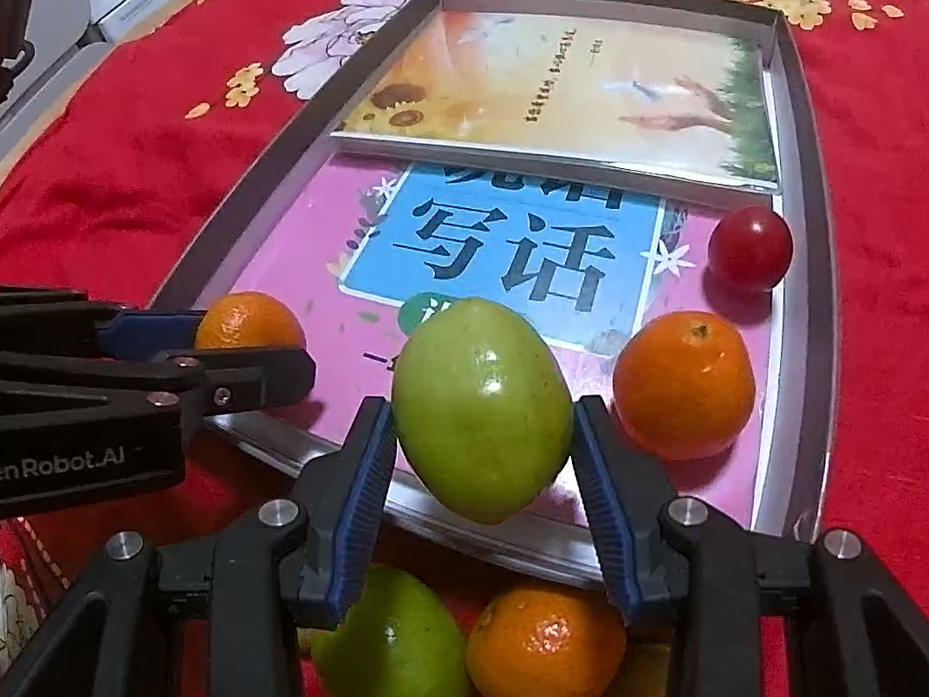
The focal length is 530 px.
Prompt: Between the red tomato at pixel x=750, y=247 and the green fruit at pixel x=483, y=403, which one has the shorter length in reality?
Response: The red tomato

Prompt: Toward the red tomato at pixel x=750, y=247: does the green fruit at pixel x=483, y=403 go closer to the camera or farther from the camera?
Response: Farther

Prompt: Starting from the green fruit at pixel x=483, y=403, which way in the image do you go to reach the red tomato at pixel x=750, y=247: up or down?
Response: Up

